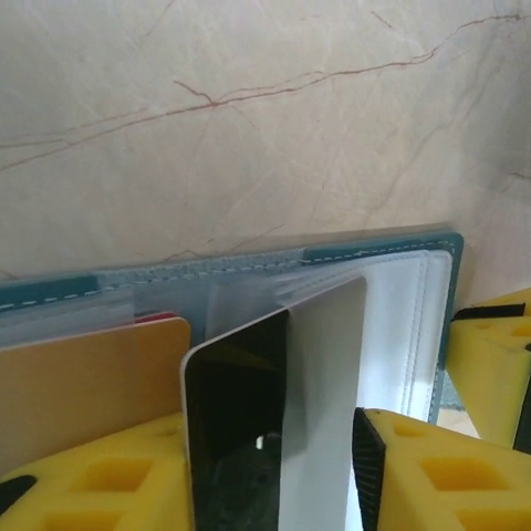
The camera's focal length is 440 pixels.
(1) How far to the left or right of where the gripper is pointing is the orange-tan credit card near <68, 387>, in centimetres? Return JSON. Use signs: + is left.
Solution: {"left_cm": 3.6}
